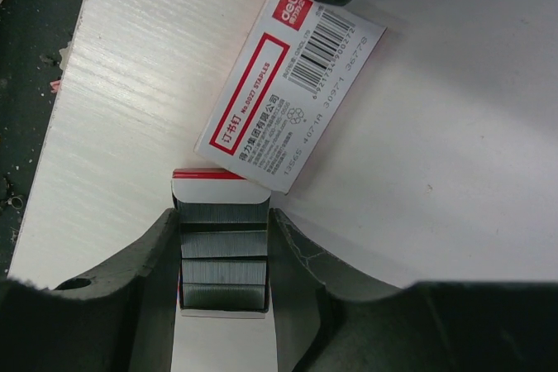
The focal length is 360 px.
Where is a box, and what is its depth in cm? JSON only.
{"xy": [312, 41], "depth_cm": 11.7}
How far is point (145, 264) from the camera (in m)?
0.09
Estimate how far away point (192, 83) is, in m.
0.14
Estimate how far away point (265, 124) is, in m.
0.13
